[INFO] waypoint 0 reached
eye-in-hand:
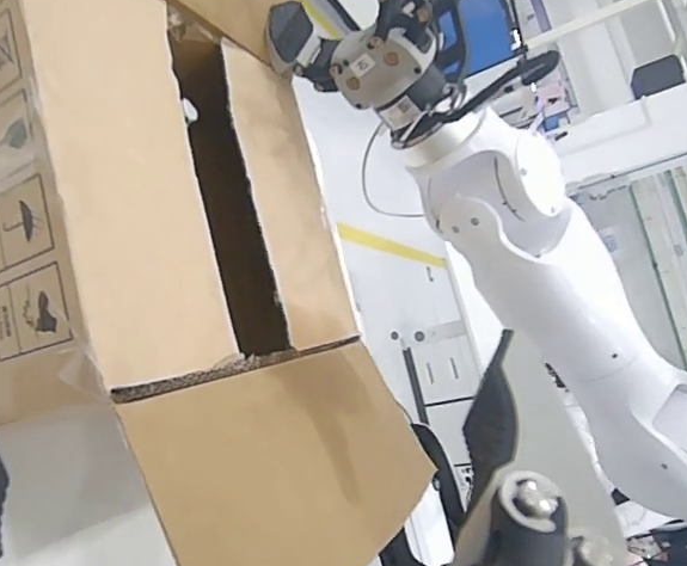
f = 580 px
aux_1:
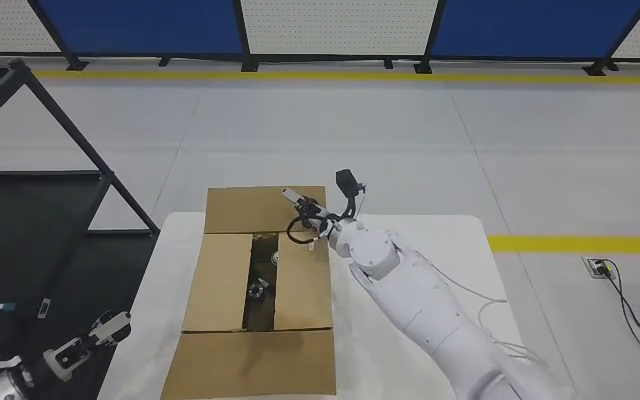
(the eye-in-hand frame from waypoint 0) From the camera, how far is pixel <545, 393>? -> 11.6 cm
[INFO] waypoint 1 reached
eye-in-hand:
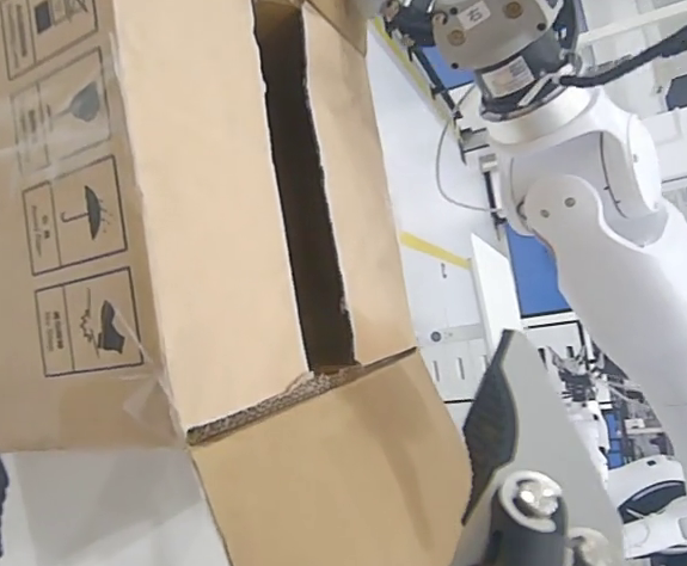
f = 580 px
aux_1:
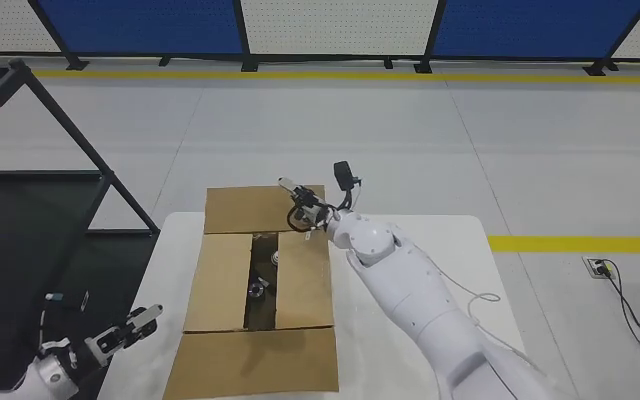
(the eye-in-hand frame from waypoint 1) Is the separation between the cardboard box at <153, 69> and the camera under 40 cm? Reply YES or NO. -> YES
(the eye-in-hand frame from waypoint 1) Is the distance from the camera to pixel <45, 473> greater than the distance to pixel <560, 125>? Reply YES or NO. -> NO
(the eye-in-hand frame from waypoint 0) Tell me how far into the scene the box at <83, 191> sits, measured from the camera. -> 22.8 cm
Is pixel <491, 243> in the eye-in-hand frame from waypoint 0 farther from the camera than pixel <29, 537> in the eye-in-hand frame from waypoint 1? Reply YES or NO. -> YES
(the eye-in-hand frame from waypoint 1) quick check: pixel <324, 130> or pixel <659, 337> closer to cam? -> pixel <324, 130>
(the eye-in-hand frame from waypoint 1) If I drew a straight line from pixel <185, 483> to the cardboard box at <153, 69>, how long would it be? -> 32.0 cm
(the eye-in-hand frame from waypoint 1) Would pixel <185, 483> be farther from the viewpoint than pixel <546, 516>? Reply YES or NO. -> YES
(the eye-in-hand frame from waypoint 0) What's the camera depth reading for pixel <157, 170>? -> 28.2 cm
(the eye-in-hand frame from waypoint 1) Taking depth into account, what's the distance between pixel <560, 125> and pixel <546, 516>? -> 38.2 cm
